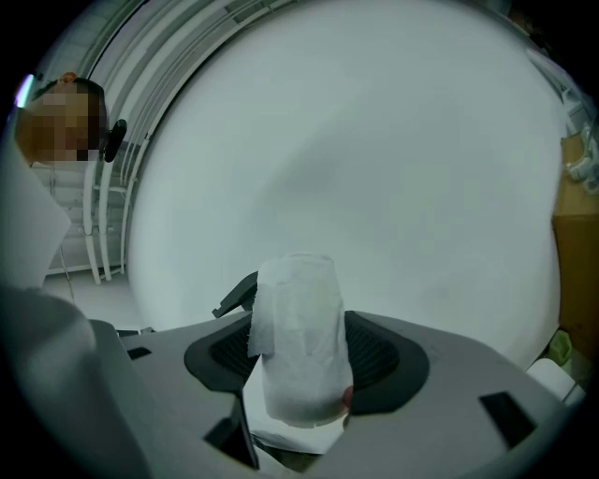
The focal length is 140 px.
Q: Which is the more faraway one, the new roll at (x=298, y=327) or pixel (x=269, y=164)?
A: Pixel (x=269, y=164).
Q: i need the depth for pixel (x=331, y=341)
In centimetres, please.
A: Approximately 8.6 centimetres.
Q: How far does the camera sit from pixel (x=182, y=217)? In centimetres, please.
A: Approximately 47.3 centimetres.
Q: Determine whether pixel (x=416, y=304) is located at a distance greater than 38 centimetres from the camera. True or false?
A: False.
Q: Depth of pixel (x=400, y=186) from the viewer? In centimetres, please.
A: Approximately 23.3 centimetres.
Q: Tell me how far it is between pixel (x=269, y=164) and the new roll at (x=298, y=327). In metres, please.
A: Approximately 0.349 metres.
